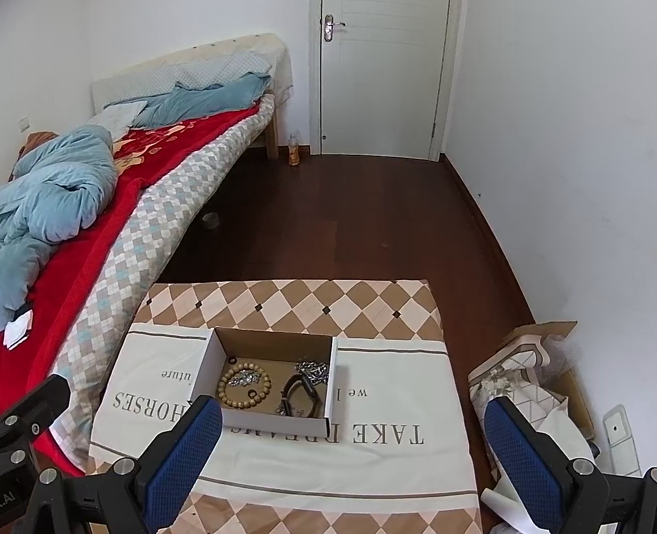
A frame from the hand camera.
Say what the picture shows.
A gripper with blue pads reaches over a cloth-covered surface holding an open box of jewelry-like items, with a bed and a closed door behind.

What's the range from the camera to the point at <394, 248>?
1389 mm

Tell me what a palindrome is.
A palindrome is a word or phrase that reads the same forwards and backwards, such as "level".

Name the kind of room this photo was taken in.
It looks like a bedroom with white walls and a dark wood floor.

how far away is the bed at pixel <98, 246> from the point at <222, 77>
1617 mm

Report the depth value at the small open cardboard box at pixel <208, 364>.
404 mm

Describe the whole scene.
An open box with a beaded bracelet, a black band and silvery chain-like items sits on a white printed cloth with a brown diamond pattern at its ends. To the left is a bed with red and checkered covers and rumpled blue bedding, and to the right a box filled with crumpled material stands by the wall. A white door is closed at the back of the room, and the dark jaws of a gripper with blue pads show in the foreground.

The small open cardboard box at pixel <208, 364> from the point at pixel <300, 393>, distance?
137 mm

